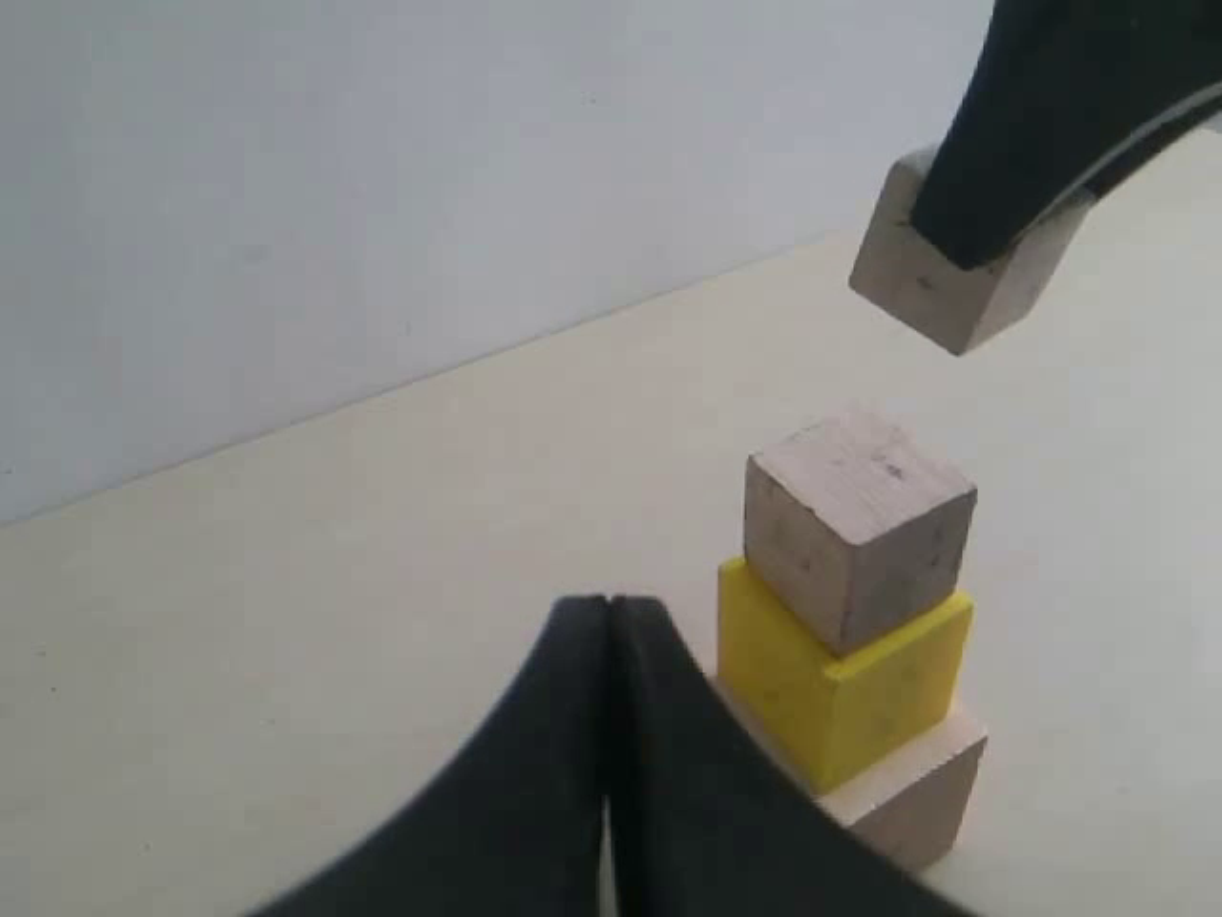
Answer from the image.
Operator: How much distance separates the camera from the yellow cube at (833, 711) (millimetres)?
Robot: 300 mm
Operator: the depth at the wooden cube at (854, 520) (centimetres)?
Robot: 27.6 cm
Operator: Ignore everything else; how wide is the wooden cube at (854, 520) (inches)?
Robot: 2.8 in
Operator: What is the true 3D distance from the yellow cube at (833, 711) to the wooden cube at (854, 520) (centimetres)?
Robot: 6.8 cm
